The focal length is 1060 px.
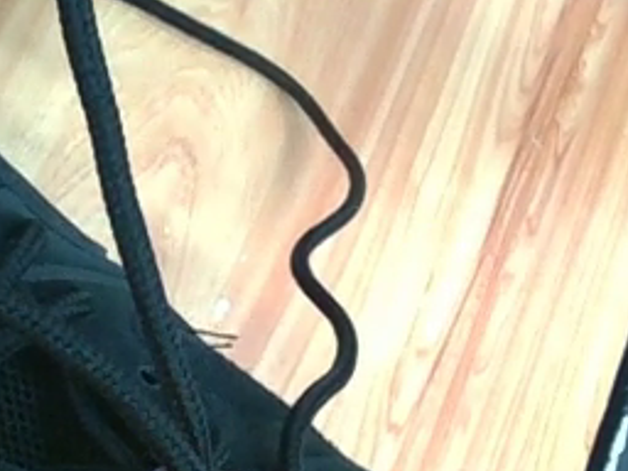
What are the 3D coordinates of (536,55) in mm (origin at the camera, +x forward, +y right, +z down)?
(359, 70, -57)

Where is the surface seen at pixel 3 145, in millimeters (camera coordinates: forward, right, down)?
(249, -73, -21)

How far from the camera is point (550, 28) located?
0.366m

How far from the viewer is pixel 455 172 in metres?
0.330

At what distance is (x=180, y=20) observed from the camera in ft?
0.921

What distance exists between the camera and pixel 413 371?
0.307 m

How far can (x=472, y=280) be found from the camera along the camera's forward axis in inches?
12.85

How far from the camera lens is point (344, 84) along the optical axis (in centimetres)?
31.2

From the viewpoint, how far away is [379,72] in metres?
0.320

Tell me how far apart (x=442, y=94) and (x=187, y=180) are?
3.72 inches

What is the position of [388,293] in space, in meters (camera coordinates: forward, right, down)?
(0.307, 0.021, 0.017)

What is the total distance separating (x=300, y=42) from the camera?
0.305 meters

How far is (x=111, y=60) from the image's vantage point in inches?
10.63

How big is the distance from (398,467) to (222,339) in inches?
2.60
